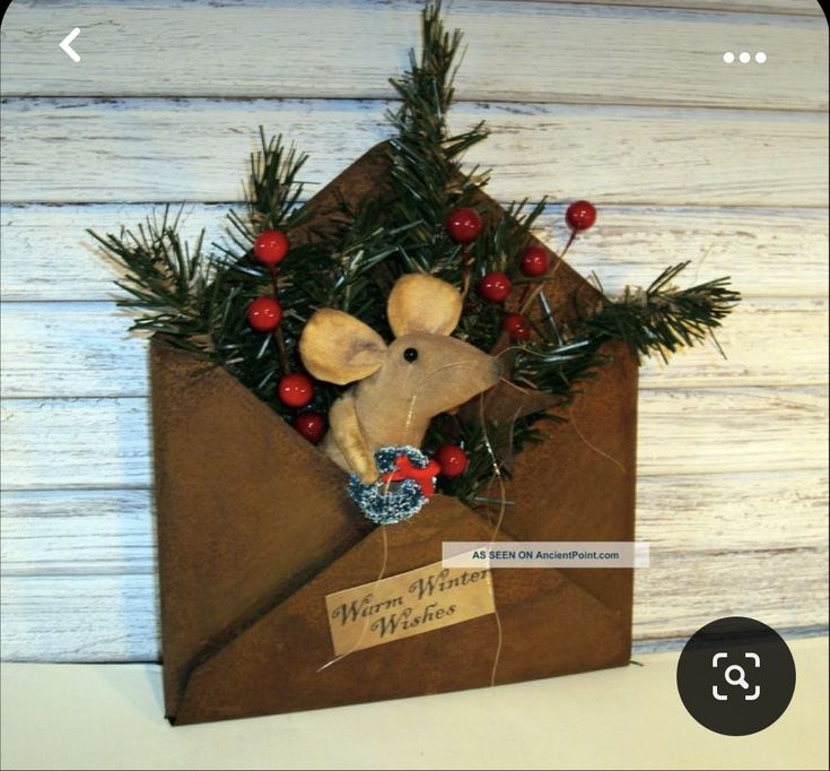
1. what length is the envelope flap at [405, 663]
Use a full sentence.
The longest visible dimension of the envelope flap at [405, 663] is 21.7 cm.
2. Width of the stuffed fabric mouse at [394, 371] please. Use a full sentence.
The physical width of the stuffed fabric mouse at [394, 371] comes out to 9.7 cm.
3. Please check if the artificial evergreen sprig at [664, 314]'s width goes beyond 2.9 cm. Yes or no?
Yes
